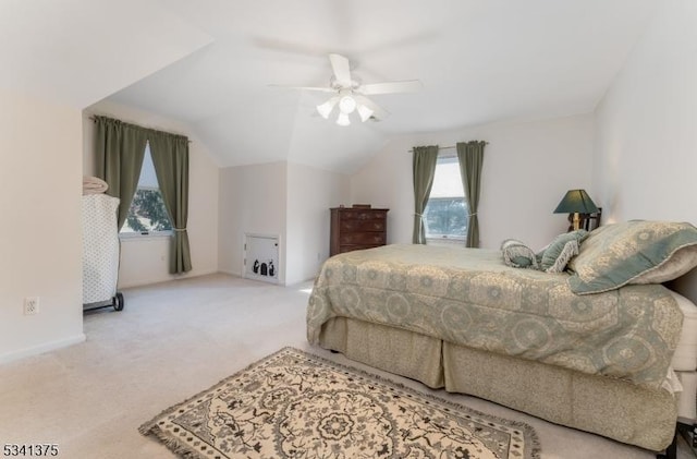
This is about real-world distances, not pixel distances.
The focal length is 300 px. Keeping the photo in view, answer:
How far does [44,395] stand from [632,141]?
4629 mm

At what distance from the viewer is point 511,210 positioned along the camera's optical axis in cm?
464

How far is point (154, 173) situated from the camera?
4629 millimetres

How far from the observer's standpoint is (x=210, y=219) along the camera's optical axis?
5.48 metres

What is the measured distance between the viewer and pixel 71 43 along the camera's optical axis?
2.06m

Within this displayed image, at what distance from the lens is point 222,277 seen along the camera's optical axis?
5152 millimetres

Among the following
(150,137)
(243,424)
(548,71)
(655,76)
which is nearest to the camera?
(243,424)

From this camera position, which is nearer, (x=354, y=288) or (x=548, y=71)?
(x=354, y=288)

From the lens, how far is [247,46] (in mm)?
2629

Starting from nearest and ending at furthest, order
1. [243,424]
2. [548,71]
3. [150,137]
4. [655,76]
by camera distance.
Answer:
[243,424] < [655,76] < [548,71] < [150,137]

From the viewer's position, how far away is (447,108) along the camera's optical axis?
160 inches

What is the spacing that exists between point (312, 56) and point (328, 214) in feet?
10.3

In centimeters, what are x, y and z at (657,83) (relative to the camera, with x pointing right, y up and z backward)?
(215, 102, -211)

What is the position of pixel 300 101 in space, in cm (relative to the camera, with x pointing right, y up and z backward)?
(-60, 158, -374)

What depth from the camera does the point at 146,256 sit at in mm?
4590

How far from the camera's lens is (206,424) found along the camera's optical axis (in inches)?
62.0

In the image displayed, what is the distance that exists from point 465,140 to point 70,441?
5.35m

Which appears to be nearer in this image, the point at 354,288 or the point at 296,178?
the point at 354,288

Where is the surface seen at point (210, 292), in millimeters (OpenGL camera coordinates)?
(-1909, -875, -4191)

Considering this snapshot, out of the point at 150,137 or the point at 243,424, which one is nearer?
the point at 243,424

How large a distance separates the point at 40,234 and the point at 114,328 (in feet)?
3.43

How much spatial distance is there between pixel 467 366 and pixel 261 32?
9.42 ft

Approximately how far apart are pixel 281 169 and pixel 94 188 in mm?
2341
